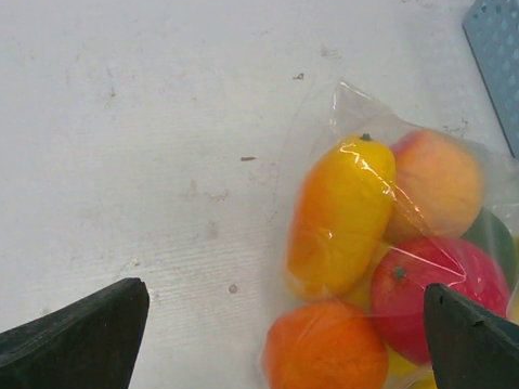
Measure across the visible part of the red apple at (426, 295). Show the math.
Physical size ≈ 7.6 cm
Opposite edges: (376, 327), (489, 256)
Apparent size = √((489 - 376)² + (327 - 256)²) = 133 px
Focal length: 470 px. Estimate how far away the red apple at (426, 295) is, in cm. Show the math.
Depth = focal length · physical size / apparent size = 470 · 7.6 / 133 = 26.9 cm
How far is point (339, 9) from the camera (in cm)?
44.4
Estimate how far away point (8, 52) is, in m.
0.385
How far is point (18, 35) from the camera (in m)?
0.390
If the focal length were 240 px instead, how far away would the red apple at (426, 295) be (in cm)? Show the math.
Depth = focal length · physical size / apparent size = 240 · 7.6 / 133 = 13.7 cm
